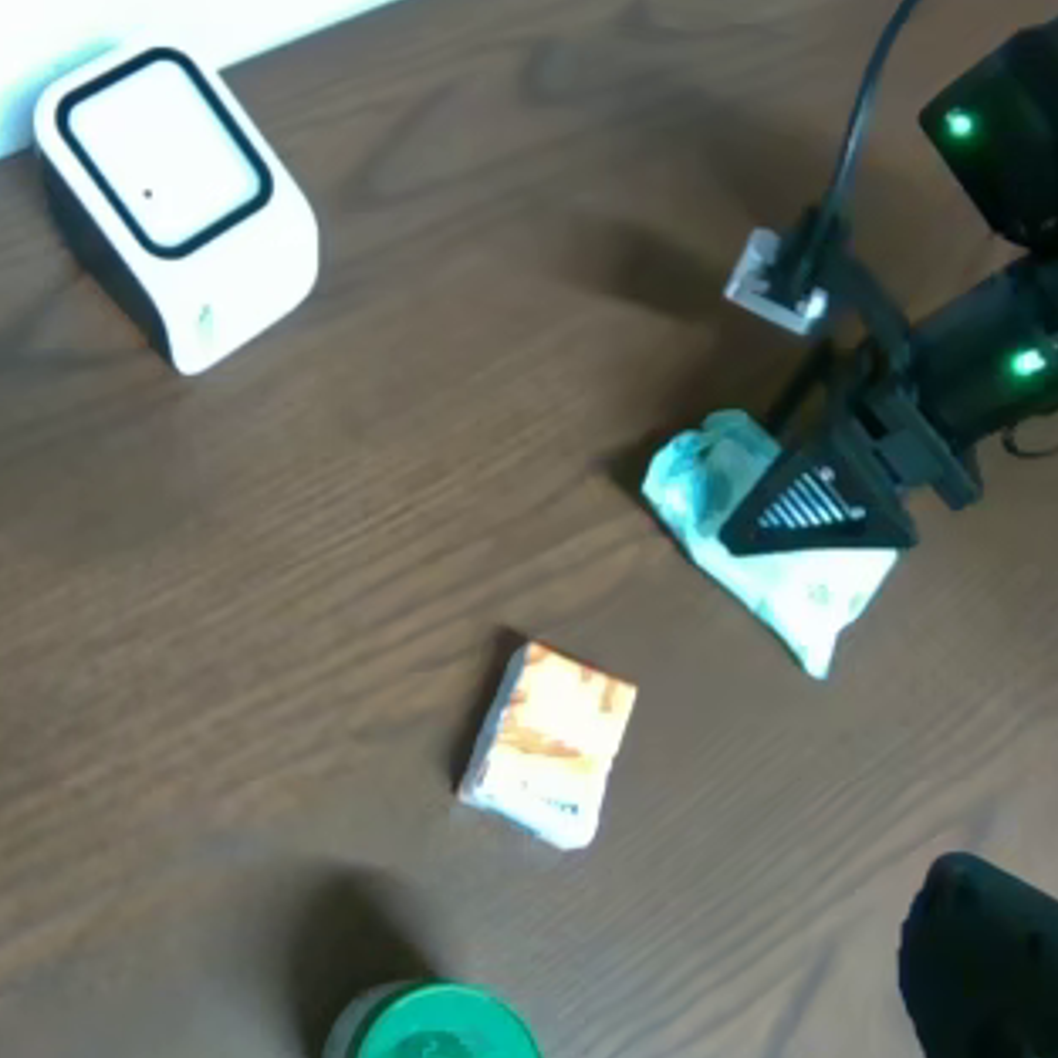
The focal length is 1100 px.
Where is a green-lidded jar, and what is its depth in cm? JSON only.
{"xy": [430, 1052], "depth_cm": 35.8}
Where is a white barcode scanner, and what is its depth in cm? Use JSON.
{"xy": [177, 201], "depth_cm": 48.0}
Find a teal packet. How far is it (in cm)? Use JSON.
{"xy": [809, 589], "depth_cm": 51.5}
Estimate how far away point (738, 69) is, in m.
0.666
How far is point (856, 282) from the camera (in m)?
0.454
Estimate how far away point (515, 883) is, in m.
0.465
